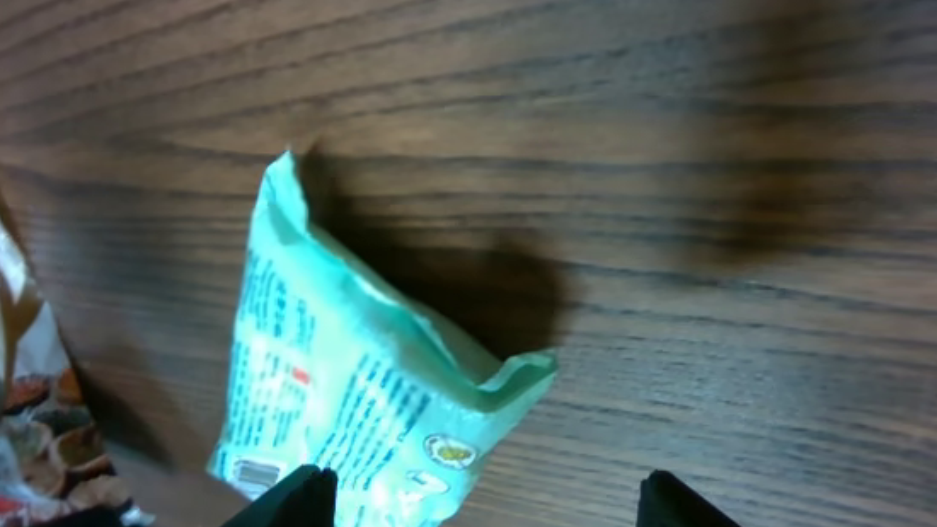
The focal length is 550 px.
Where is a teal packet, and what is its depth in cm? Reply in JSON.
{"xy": [375, 398], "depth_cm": 12.3}
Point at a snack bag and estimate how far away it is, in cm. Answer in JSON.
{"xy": [29, 466], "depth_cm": 20.1}
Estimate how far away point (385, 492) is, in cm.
14.6
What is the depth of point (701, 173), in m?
0.105
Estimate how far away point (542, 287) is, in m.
0.128
